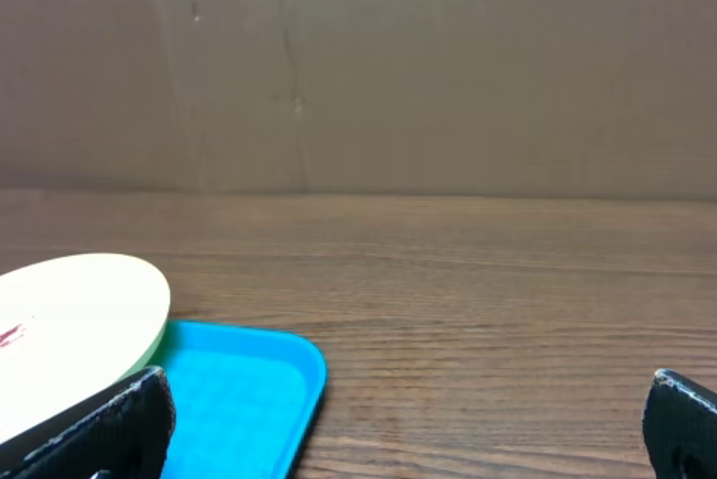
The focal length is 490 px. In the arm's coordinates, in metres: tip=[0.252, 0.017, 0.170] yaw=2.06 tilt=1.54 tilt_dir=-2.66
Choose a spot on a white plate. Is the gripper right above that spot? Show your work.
White plate: at (29, 339)
Going straight down, the gripper lands: below the image
Offset right in the image ≈ -0.287 m
Offset up in the image ≈ 0.217 m
Image right, in the arm's axes = (cos(yaw), sin(yaw)) = (cos(2.06), sin(2.06)) = (-0.470, 0.883)
Image up, in the arm's axes = (-sin(yaw), cos(yaw)) = (-0.883, -0.470)
Move = offset right × image right + offset up × image up = -0.287 × (-0.470, 0.883) + 0.217 × (-0.883, -0.470) = (-0.057, -0.355) m
New position = tip + move = (0.252, 0.017) + (-0.057, -0.355) = (0.195, -0.338) m
Length of the move = √((-0.057)² + (-0.355)²) = 0.360 m
Lined up (within 0.02 m)? 0.360 ≥ 0.02, so no
